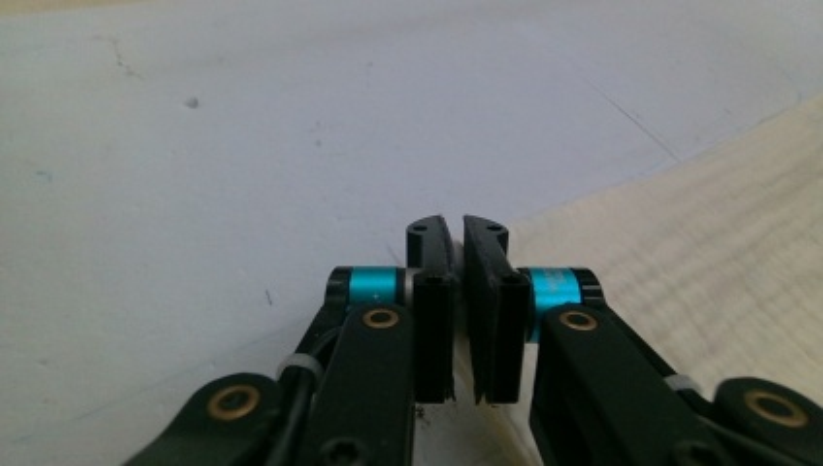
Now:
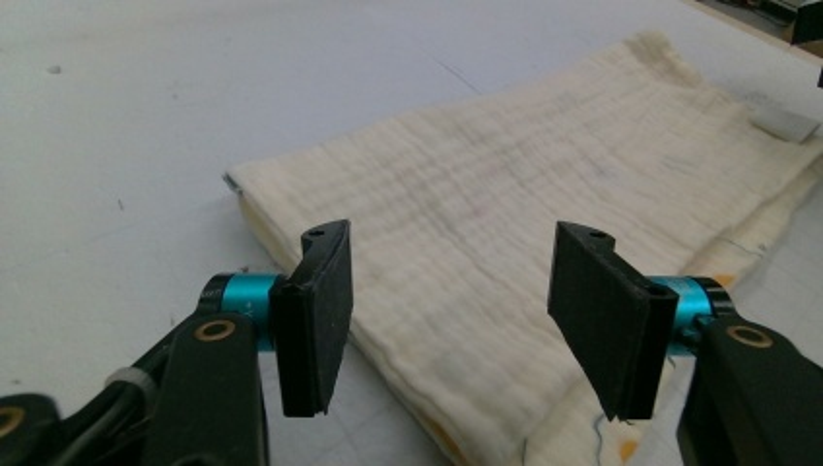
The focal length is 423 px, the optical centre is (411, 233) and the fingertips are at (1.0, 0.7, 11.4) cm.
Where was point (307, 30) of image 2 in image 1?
[454, 53]
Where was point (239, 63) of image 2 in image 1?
[384, 97]
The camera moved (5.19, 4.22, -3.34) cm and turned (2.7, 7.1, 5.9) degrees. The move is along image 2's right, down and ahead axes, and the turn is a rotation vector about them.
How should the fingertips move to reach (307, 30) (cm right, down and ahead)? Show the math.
Match in image 1: (454, 53)
Lens distortion: small
With the camera's turn undone = (454, 53) rotated by (-2.7, -7.1, -5.9) degrees = (384, 76)
Parallax in x = 384 - 307 = 77 px
Pixels from centre = 384 - 411 = -27 px
Depth = (focal length * move right - pixels from centre * move ahead) / parallax = (423 * 5.19 - (-27) * (-3.34)) / 77 = (2195.37 - 90.18) / 77 = 2105.19 / 77 = 27.3 cm
Right of the camera: about -6.8 cm
Down from the camera: about -13.3 cm
From the fingertips = (right, down, depth) - fingertips = (-6.8, -13.3, 27.3) - (1.0, 0.7, 11.4) = (-7.8, -14.0, 15.9) cm
If I closed now, would that point be between the fingertips? no
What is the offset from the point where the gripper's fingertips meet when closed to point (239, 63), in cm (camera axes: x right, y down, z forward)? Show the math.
Match in image 1: (384, 97)
Lens distortion: small
With the camera's turn undone = (384, 97) rotated by (-2.7, -7.1, -5.9) degrees = (319, 123)
Parallax in x = 319 - 239 = 80 px
Pixels from centre = 319 - 411 = -92 px
Depth = (focal length * move right - pixels from centre * move ahead) / parallax = (423 * 5.19 - (-92) * (-3.34)) / 80 = (2195.37 - 307.28) / 80 = 1888.09 / 80 = 23.6 cm
Right of the camera: about -9.7 cm
Down from the camera: about -9.6 cm
From the fingertips = (right, down, depth) - fingertips = (-9.7, -9.6, 23.6) - (1.0, 0.7, 11.4) = (-10.7, -10.3, 12.2) cm
If I closed now, would that point be between the fingertips? no
